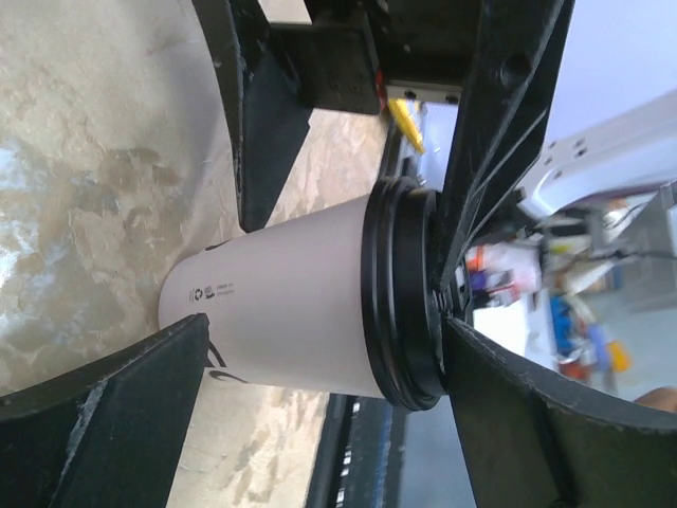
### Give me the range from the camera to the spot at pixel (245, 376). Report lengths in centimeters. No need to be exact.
16 cm

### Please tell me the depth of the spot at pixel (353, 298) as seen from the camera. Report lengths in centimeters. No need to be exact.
13 cm

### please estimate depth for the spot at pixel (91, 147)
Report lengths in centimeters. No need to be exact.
16 cm

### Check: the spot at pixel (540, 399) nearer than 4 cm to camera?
no

